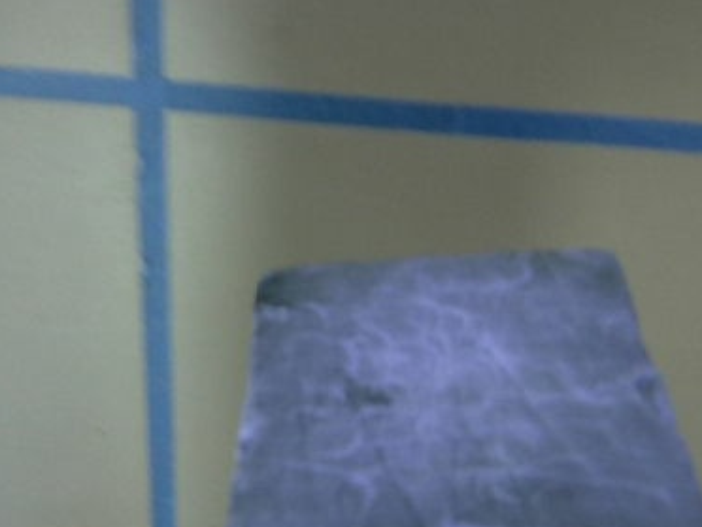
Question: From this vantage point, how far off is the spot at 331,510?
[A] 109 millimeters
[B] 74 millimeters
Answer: [A]

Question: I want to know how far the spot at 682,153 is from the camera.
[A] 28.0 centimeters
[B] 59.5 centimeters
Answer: [A]

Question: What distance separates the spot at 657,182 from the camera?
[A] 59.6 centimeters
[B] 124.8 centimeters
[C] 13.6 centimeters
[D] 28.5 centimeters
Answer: [D]

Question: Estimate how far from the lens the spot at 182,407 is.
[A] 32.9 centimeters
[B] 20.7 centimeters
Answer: [A]

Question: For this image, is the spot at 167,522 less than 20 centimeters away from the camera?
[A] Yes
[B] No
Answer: [B]

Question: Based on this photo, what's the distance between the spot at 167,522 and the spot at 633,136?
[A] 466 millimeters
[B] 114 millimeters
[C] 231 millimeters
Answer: [C]

